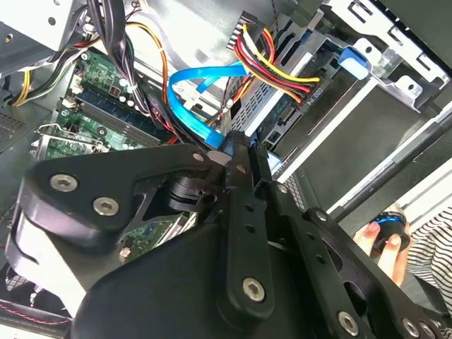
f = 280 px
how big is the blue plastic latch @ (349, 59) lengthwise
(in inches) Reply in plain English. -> 0.7 in, roughly.
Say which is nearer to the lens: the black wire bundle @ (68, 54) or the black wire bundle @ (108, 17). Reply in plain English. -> The black wire bundle @ (108, 17) is nearer.
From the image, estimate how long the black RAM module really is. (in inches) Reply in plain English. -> Estimated 3.8 in.
